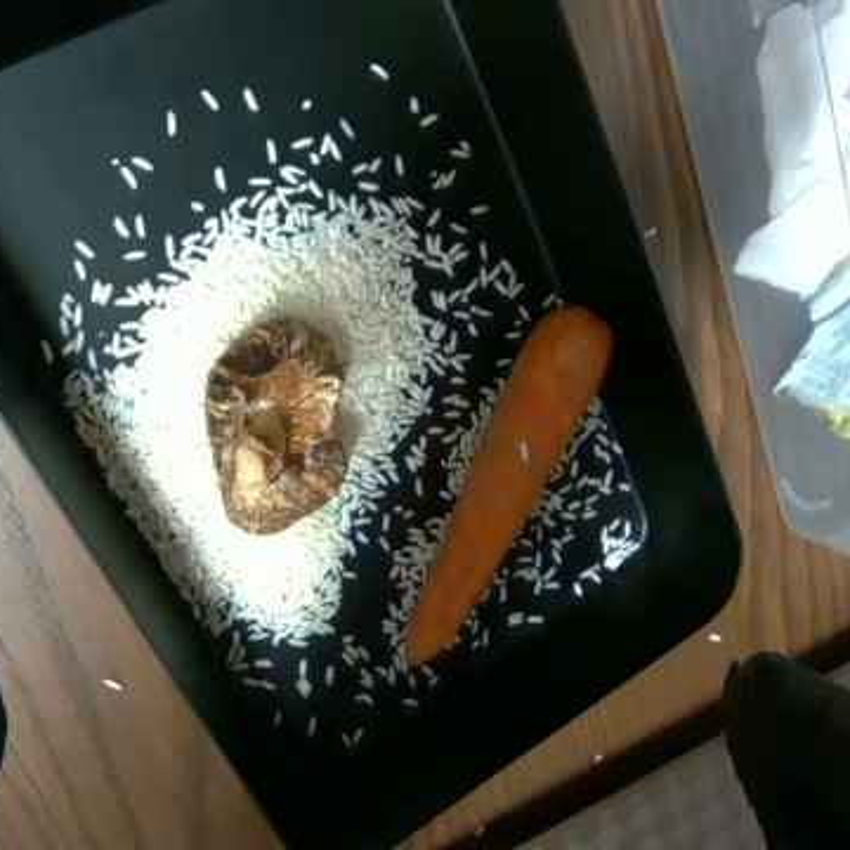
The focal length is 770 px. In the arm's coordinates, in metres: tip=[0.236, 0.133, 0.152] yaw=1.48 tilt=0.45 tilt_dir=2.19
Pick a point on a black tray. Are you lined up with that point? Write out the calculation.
Black tray: at (485, 57)
Spot straight below the gripper: (190, 451)
Offset right in the picture: about 0.096 m
Offset up in the picture: about 0.125 m
Picture right, in the arm's axes = (cos(yaw), sin(yaw)) = (cos(1.48), sin(1.48)) = (0.091, 0.996)
Picture up, in the arm's axes = (-sin(yaw), cos(yaw)) = (-0.996, 0.091)
Move = offset right * picture right + offset up * picture up = 0.096 * (0.091, 0.996) + 0.125 * (-0.996, 0.091) = (-0.116, 0.107) m
New position = tip + move = (0.236, 0.133) + (-0.116, 0.107) = (0.120, 0.240) m
Distance to move = sqrt((-0.116)^2 + 0.107^2) = 0.158 m
Lined up (within 0.02 m)? 0.158 >= 0.02, so no
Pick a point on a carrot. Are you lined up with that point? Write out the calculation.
Carrot: at (546, 393)
Spot straight below the gripper: (190, 451)
Offset right in the picture: about 0.112 m
Offset up in the picture: about 0.018 m
Picture right, in the arm's axes = (cos(yaw), sin(yaw)) = (cos(1.48), sin(1.48)) = (0.091, 0.996)
Picture up, in the arm's axes = (-sin(yaw), cos(yaw)) = (-0.996, 0.091)
Move = offset right * picture right + offset up * picture up = 0.112 * (0.091, 0.996) + 0.018 * (-0.996, 0.091) = (-0.008, 0.113) m
New position = tip + move = (0.236, 0.133) + (-0.008, 0.113) = (0.228, 0.246) m
Distance to move = sqrt((-0.008)^2 + 0.113^2) = 0.113 m
Lined up (within 0.02 m)? 0.113 >= 0.02, so no
